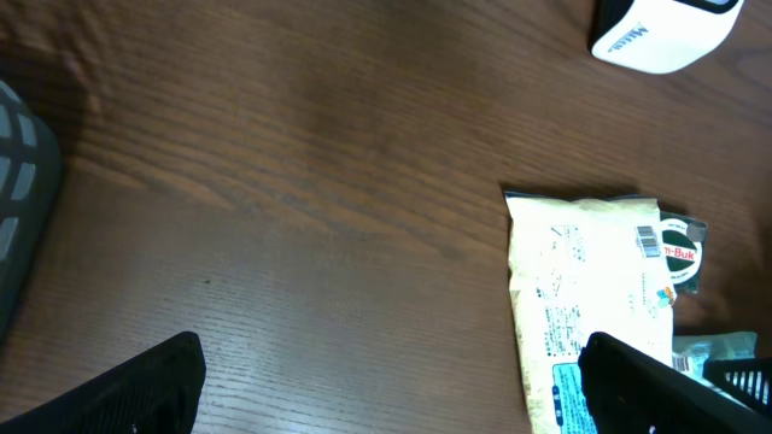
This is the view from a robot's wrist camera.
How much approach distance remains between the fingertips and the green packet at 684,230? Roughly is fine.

22 cm.

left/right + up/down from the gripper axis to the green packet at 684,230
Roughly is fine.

Right: 25 cm / down: 8 cm.

